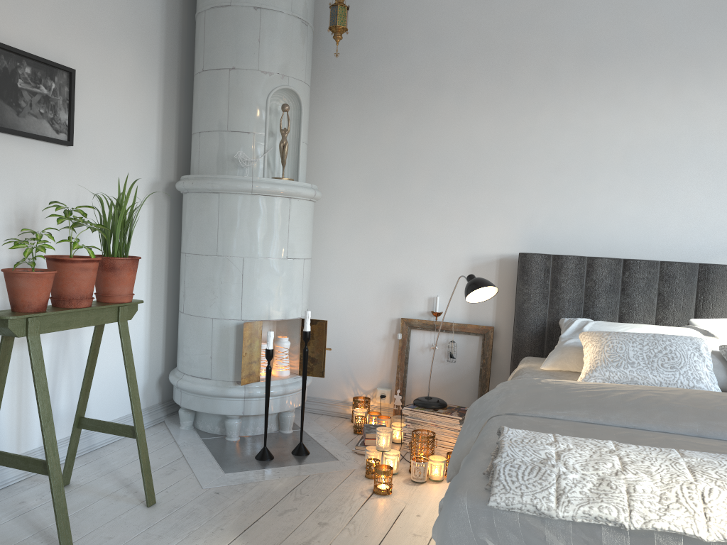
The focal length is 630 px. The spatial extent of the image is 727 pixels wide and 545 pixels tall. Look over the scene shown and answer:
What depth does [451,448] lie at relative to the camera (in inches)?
122

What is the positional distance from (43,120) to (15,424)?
1266 millimetres

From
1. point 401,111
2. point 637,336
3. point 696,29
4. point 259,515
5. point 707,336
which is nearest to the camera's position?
point 259,515

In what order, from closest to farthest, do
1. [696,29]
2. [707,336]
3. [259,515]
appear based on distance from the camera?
[259,515] → [707,336] → [696,29]

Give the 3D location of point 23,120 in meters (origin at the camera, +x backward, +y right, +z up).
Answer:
(-2.52, -1.36, 0.65)

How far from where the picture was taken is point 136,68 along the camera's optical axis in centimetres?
315

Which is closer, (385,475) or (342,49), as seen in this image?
(385,475)

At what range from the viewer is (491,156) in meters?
3.45

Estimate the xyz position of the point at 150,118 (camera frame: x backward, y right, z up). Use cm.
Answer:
(-328, -111, 86)

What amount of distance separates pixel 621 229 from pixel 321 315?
175cm

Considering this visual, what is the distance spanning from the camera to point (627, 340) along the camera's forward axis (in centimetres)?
258

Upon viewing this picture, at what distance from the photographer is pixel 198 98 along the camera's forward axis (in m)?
3.24

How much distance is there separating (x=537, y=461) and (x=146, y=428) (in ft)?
8.15

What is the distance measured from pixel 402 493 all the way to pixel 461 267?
136 cm

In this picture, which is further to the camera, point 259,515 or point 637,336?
point 637,336

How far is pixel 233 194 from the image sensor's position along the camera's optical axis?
311cm

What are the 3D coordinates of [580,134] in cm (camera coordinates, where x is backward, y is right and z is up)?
(-329, 114, 78)

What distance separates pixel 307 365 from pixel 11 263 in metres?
1.35

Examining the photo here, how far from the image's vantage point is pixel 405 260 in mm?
3631

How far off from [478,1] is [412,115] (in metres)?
0.69

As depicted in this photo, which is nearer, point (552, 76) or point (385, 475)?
point (385, 475)

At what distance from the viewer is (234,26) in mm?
3106

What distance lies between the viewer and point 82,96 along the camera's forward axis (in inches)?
111
